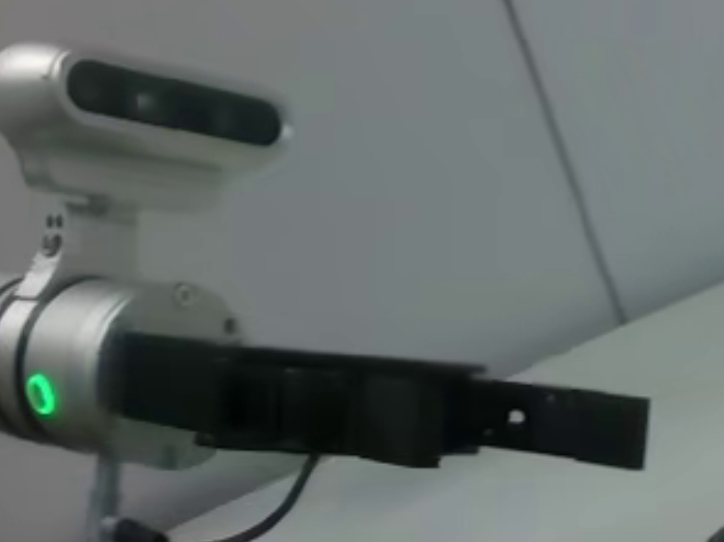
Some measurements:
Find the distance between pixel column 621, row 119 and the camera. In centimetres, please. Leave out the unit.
87.3

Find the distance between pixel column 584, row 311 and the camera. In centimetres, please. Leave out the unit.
88.9

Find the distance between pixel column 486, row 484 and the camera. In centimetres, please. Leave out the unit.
73.0

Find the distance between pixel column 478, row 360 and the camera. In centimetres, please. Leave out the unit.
88.4

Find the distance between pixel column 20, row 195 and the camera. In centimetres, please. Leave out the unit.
81.7

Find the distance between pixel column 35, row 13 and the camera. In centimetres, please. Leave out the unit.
80.5

